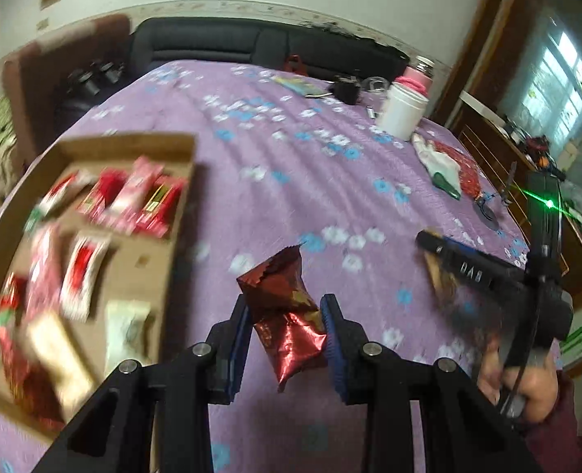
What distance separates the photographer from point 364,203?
11.71 inches

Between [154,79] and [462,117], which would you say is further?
[462,117]

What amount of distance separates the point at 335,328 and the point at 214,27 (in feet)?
5.21

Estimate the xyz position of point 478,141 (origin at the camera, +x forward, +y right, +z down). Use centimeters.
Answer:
(98.5, 99.2, -50.1)

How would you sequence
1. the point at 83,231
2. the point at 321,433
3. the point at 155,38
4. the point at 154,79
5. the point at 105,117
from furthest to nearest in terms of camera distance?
the point at 155,38 > the point at 154,79 > the point at 105,117 > the point at 83,231 > the point at 321,433

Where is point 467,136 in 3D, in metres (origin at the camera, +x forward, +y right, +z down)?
(1.070, 0.991, -0.559)

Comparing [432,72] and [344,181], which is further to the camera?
[432,72]

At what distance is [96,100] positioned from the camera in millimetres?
800

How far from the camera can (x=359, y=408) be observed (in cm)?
15.1

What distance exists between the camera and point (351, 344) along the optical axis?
79mm

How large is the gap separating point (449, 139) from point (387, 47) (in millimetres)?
1171

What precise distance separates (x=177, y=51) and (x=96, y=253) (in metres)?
1.49

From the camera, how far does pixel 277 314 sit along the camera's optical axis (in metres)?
0.12

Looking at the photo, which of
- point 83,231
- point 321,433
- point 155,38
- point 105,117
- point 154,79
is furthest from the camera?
point 155,38

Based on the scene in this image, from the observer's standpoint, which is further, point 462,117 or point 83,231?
point 462,117

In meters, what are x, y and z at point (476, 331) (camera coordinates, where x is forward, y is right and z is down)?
(0.215, 0.213, 0.109)

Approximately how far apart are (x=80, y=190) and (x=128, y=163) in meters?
0.07

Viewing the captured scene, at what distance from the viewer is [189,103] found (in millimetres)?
361

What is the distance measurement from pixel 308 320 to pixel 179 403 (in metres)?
0.08

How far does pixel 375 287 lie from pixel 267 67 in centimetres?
137.0

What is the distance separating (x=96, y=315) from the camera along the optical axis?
141mm

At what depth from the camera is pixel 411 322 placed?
209 mm

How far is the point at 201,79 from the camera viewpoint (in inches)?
18.13
